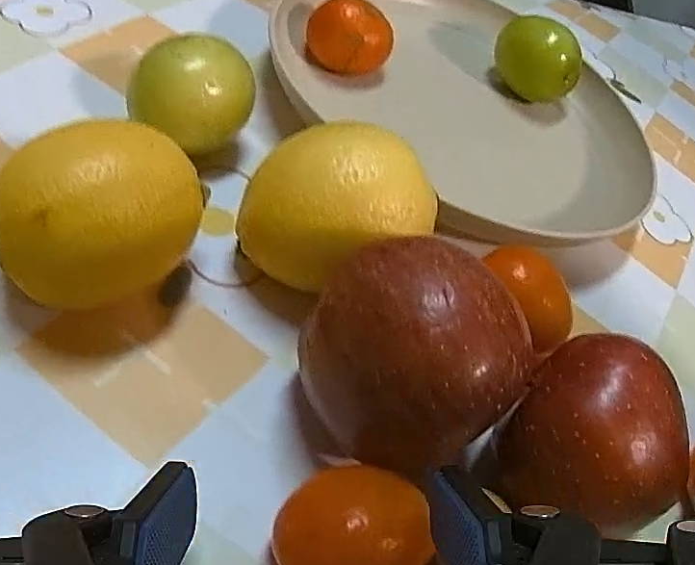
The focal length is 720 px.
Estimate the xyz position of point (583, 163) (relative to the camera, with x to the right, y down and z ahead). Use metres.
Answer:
(0.122, -0.062, 0.357)

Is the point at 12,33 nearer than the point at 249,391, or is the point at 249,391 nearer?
the point at 249,391

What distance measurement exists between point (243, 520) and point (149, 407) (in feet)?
0.140

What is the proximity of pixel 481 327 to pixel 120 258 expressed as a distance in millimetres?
97

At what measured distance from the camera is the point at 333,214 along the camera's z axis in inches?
8.38

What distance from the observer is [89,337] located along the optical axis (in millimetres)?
210

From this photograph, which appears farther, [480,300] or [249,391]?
[249,391]

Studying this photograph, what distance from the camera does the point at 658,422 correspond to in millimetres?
186

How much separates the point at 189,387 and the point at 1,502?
0.217 feet

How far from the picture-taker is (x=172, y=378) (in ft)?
0.692

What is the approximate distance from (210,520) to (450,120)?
225mm

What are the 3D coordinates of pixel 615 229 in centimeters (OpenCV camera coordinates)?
(11.3, -2.3, 28.8)

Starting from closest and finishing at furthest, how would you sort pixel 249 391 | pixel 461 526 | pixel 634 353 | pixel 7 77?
1. pixel 461 526
2. pixel 634 353
3. pixel 249 391
4. pixel 7 77

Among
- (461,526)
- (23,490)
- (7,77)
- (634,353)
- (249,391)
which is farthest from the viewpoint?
(7,77)

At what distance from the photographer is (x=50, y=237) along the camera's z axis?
0.177 m

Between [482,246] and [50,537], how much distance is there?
22.3 cm

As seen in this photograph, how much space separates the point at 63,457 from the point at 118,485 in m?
0.018

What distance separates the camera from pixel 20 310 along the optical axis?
0.207 meters

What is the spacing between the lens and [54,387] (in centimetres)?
19.5

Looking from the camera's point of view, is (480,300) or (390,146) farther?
(390,146)

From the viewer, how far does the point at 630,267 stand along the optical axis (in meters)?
0.322

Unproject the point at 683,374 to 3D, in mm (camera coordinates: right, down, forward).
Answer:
(147, 39, 288)

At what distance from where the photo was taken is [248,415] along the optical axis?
0.695ft
